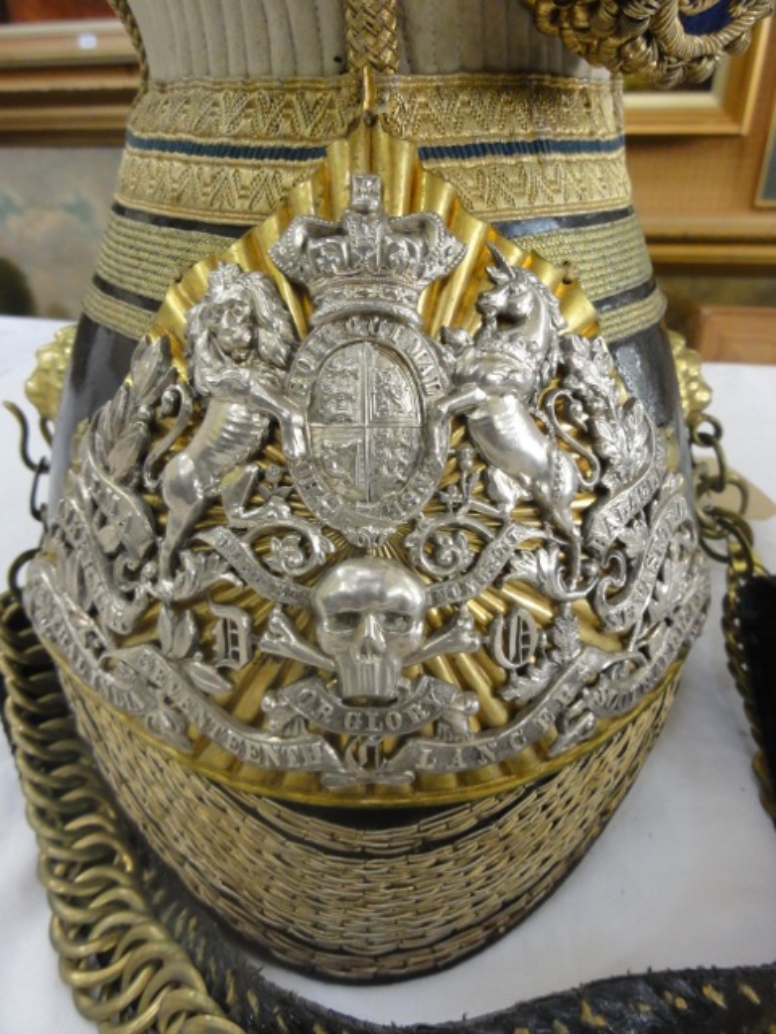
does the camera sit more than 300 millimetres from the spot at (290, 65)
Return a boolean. false
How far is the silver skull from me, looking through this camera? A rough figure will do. 249 millimetres
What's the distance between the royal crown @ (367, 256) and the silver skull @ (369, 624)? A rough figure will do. 70 millimetres
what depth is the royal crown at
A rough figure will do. 247 millimetres
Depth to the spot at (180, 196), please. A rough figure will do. 277 millimetres
